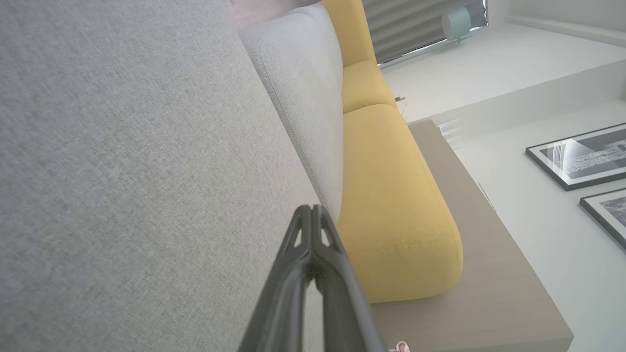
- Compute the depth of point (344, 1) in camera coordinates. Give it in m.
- 2.498 m
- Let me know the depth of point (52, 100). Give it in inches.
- 4.7 in
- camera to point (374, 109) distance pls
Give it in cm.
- 157.3 cm
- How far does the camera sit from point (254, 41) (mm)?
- 567 mm
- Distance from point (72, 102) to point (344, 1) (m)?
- 2.890 m
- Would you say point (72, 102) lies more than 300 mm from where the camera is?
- nope
